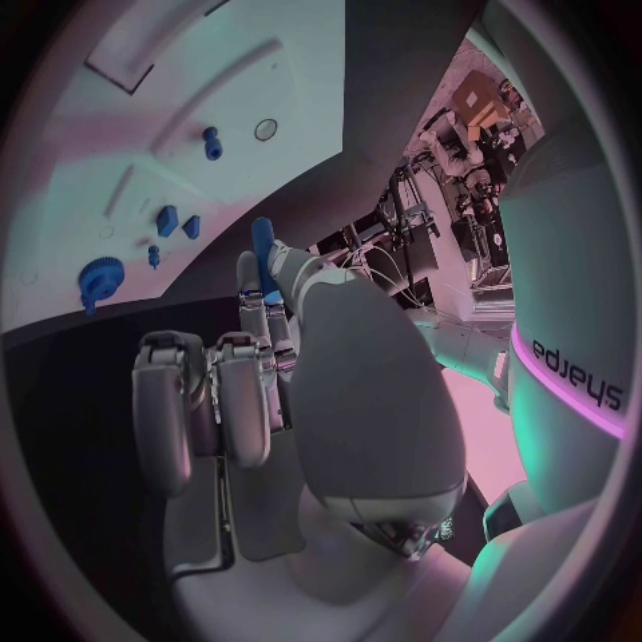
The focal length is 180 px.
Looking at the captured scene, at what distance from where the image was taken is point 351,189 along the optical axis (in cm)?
34.9

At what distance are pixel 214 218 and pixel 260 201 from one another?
2.66 inches

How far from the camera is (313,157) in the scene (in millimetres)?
196

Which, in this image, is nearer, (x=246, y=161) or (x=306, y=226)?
(x=246, y=161)

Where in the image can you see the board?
[175,94]

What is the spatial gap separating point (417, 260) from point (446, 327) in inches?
48.13

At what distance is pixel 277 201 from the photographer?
255mm

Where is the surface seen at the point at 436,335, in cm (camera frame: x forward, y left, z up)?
(38.2, -29.4, -2.8)

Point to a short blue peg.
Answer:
(262, 244)

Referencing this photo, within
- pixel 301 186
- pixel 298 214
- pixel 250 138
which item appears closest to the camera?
pixel 250 138

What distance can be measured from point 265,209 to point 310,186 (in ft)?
0.266

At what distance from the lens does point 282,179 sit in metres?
0.210

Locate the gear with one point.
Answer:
[99,278]

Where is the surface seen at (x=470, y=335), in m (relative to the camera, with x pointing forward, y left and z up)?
(0.313, -0.341, -0.026)

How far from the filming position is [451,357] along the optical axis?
0.344 metres

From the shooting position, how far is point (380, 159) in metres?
0.275

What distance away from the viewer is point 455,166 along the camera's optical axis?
1530mm

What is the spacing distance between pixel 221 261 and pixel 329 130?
0.268 meters

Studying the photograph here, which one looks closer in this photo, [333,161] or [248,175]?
[248,175]

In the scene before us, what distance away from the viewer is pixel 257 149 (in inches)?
5.39
